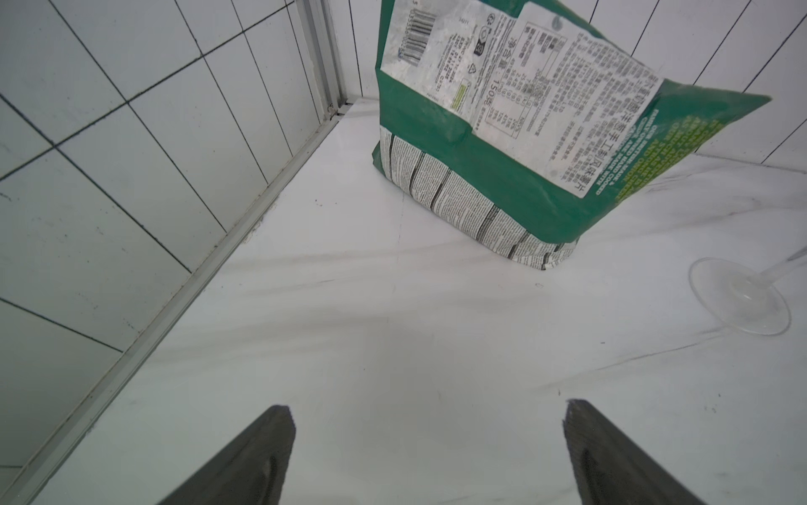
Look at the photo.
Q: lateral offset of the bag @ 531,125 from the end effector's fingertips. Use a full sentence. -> I need to move sideways to line up with the bag @ 531,125, and the move is 0.074 meters right.
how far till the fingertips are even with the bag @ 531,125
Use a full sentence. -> The axial distance from the jaws to the bag @ 531,125 is 0.137 meters.
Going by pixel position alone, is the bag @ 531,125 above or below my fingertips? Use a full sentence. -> The bag @ 531,125 appears above the fingertips in the frame.
